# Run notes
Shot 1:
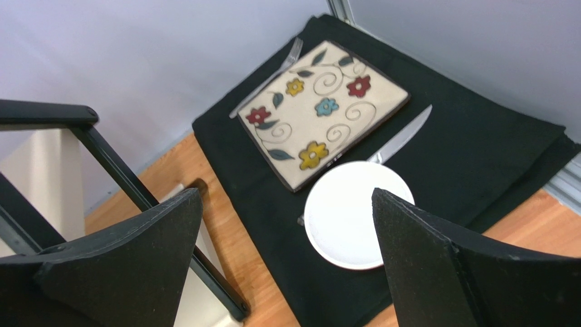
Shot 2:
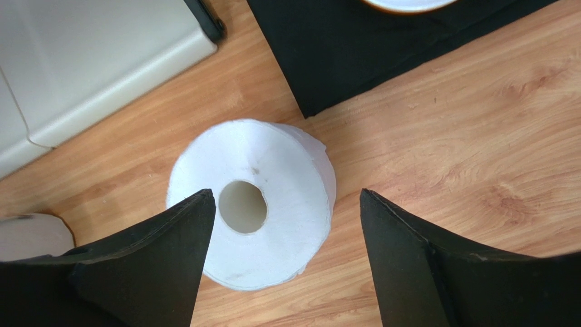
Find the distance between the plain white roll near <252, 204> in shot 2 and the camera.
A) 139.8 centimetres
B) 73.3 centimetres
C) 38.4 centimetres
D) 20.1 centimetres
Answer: D
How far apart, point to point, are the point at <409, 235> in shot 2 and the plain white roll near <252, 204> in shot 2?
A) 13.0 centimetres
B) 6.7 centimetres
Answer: A
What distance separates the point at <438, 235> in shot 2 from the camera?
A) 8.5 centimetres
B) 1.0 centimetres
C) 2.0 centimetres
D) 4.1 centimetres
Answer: A
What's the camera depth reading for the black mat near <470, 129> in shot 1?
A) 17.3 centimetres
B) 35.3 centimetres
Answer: B
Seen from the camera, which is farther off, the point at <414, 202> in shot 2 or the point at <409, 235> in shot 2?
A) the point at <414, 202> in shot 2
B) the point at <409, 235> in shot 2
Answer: A
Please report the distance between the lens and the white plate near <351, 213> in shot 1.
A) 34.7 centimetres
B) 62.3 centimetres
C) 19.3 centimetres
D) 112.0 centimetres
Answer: A
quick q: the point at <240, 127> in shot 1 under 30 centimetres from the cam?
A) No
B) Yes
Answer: A
